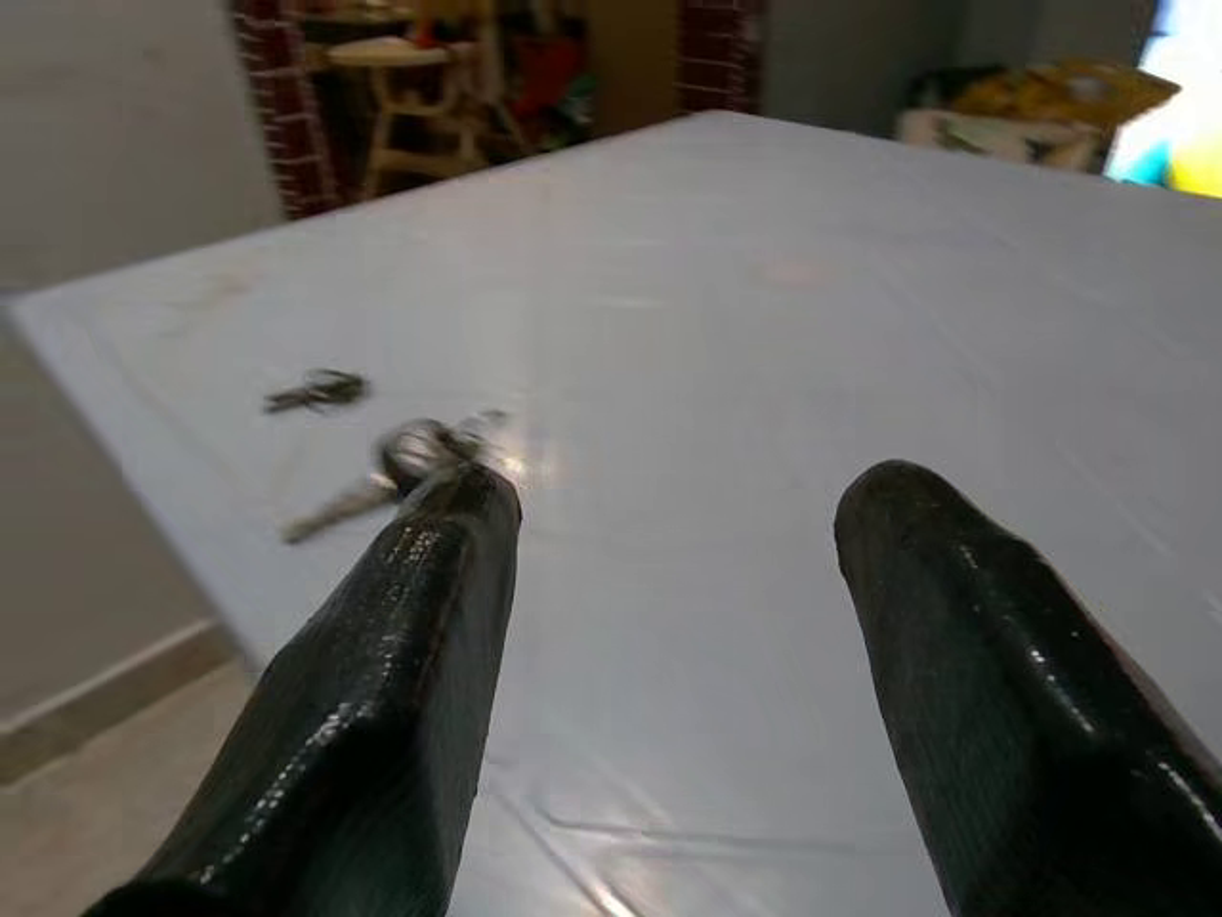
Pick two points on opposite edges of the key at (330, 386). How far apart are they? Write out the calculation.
Real size: about 5.0 cm
Edge pixels: (270, 393), (365, 382)
Size in pixels = sqrt((365 - 270)^2 + (393 - 382)^2) = 96 px
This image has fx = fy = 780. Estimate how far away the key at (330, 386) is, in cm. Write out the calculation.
Distance from the camera = focal length * real size / size in pixels = 780 * 5.0 / 96 = 40.6 cm
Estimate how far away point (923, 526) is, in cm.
8.3
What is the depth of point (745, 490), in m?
0.319
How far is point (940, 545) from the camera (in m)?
0.078
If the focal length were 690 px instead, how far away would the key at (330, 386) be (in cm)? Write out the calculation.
Distance from the camera = focal length * real size / size in pixels = 690 * 5.0 / 96 = 35.9 cm
